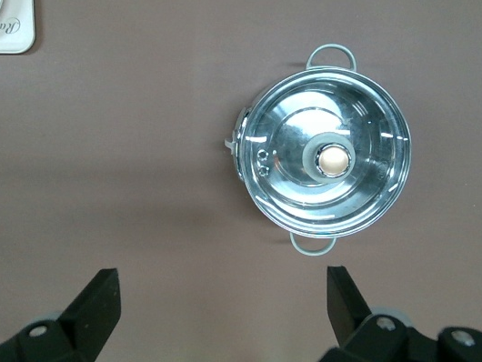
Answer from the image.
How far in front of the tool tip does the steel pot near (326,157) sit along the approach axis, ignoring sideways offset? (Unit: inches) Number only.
11.1
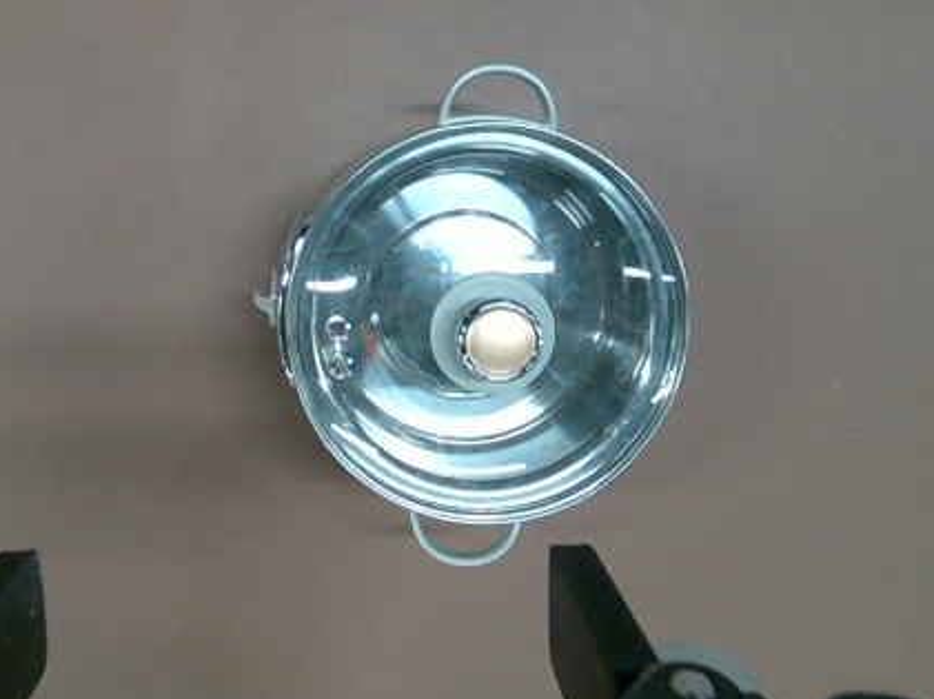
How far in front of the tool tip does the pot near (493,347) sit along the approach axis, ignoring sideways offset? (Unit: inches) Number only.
11.6
